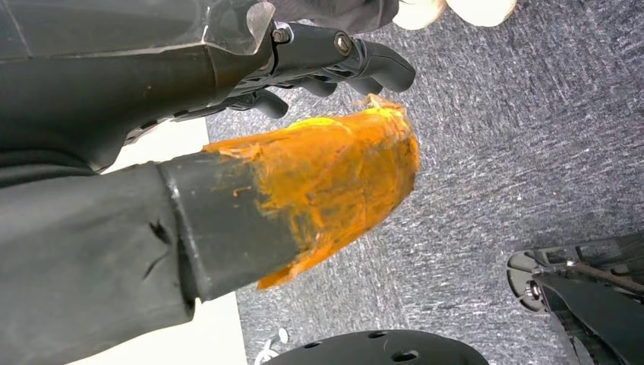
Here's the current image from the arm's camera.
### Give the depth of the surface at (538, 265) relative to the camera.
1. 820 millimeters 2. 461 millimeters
2

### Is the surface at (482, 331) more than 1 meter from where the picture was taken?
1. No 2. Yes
1

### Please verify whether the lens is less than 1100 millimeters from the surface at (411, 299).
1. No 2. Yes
2

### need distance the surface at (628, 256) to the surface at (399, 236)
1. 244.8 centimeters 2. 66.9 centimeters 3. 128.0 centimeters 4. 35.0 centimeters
4

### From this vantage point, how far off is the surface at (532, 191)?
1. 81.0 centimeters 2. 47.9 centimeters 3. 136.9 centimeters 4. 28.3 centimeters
2

